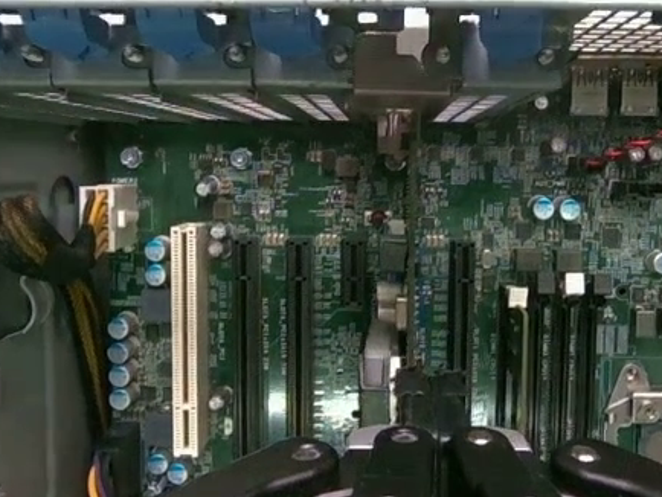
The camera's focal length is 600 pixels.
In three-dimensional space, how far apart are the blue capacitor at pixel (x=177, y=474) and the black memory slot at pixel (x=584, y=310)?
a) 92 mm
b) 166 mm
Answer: b)
